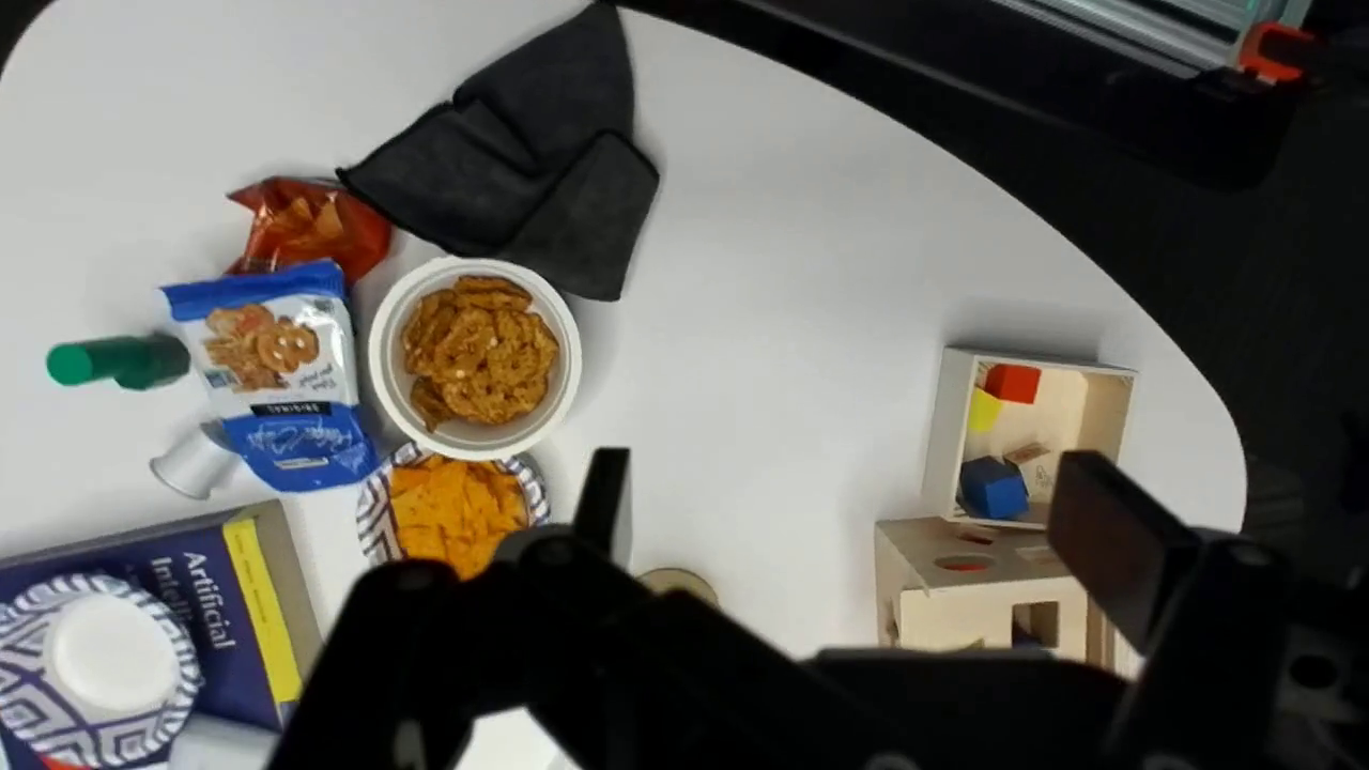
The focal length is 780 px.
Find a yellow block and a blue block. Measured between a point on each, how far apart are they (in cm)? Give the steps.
Yellow block: at (986, 404), depth: about 63.8 cm
Blue block: at (990, 479), depth: about 62.9 cm
Offset across the image: about 6.0 cm
Depth offset = 63.8 - 62.9 = 0.9 cm
Straight-line distance = sqrt(offset across the image^2 + depth offset^2) = sqrt(6.0^2 + 0.9^2) = 6.1 cm
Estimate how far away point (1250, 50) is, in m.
0.50
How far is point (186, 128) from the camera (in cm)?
61.3
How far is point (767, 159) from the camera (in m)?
0.63
